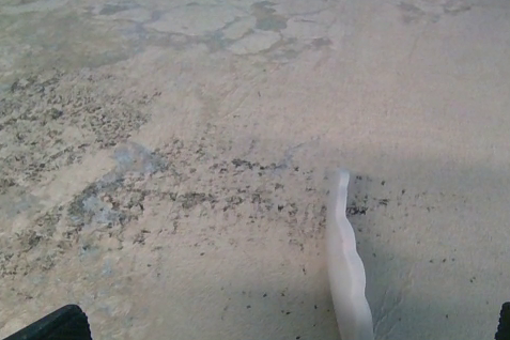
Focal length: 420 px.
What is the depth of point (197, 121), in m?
0.251
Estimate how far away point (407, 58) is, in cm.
31.1
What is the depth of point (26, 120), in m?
0.243
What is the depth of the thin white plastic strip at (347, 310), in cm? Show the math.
True size ≈ 1.6 cm
Edge pixels: (334, 313), (369, 306)
Size in the image = sqrt((369 - 334)^2 + (313 - 306)^2) = 36 px
Distance = focal length * true size / size in the image = 420 * 1.6 / 36 = 18.7 cm
